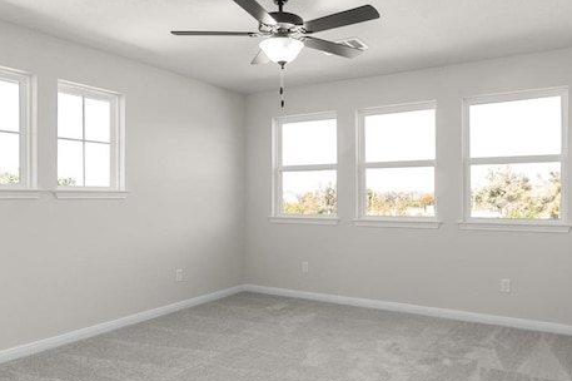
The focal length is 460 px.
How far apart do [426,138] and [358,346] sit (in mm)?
2301

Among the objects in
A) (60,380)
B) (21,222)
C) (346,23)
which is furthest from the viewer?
(21,222)

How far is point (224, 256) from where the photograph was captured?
18.8 feet

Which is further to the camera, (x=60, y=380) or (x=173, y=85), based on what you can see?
(x=173, y=85)

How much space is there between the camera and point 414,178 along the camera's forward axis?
4859mm

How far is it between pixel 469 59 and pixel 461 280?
2167mm

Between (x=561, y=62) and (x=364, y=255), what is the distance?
2.71 metres

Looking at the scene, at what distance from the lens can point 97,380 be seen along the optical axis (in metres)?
3.14

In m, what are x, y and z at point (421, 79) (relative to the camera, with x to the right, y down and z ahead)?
(1.42, -1.16, 4.72)

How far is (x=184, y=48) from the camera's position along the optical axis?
4.20 m

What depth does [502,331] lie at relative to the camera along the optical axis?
4010mm

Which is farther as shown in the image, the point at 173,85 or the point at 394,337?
the point at 173,85

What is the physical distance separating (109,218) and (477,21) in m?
3.60

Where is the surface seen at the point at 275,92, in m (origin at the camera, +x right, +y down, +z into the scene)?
(-0.12, -1.23, 5.75)

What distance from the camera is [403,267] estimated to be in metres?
4.81

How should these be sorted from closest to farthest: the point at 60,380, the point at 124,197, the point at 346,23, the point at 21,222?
1. the point at 346,23
2. the point at 60,380
3. the point at 21,222
4. the point at 124,197

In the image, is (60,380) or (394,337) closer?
(60,380)

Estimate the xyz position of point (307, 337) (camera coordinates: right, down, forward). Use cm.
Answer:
(19, 128, 397)

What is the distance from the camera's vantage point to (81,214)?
13.7 feet

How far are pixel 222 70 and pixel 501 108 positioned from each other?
9.43 feet

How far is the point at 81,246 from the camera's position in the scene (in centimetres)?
415

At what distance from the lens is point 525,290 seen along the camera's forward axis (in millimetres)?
4125

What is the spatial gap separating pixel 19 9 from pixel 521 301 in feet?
15.6
